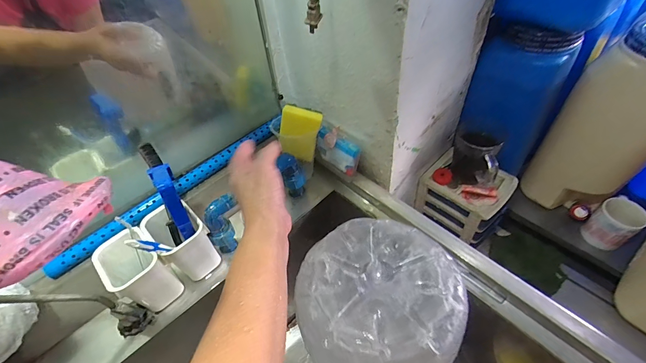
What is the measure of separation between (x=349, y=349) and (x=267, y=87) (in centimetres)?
47.7

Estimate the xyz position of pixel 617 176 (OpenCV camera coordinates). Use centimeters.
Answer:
(76.6, -1.3, 82.7)

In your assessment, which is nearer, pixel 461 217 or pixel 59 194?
pixel 59 194

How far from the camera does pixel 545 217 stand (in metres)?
0.805

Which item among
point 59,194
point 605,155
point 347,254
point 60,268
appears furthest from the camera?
point 605,155

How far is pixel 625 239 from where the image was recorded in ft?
2.257

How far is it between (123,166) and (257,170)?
1.229 ft

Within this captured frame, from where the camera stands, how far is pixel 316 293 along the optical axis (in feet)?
1.103

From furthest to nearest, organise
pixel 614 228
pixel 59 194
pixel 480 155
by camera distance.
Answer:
1. pixel 614 228
2. pixel 480 155
3. pixel 59 194

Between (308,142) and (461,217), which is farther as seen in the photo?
(461,217)

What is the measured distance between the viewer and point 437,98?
57.0 centimetres

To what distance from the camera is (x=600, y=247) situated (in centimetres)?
73.3

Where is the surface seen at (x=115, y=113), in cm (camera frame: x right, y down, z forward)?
(-35.3, -11.6, 54.0)

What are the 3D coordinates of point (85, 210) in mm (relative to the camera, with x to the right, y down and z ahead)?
(-105, 13, 141)

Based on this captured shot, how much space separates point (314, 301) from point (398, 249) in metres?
0.114

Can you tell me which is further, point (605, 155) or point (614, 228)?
point (605, 155)

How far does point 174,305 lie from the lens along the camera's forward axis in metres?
0.516

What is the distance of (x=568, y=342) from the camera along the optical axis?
419mm

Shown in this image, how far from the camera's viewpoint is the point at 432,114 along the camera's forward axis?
0.585 metres

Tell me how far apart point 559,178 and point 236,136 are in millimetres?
1049

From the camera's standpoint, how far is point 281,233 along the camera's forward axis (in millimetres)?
317

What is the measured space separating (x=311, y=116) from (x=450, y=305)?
1.241ft

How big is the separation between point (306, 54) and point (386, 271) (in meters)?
0.388
